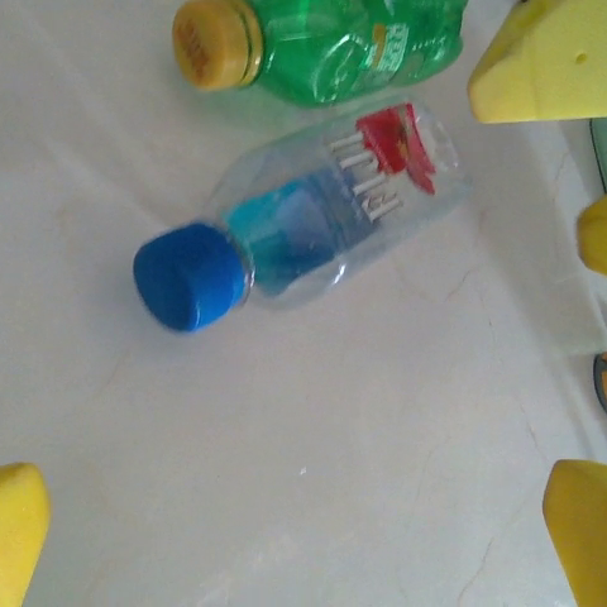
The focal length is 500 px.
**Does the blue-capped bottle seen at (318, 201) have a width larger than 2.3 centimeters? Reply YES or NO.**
YES

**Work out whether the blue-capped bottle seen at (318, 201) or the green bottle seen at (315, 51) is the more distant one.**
the green bottle

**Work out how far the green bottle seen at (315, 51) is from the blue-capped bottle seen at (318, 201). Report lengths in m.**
around 0.070 meters

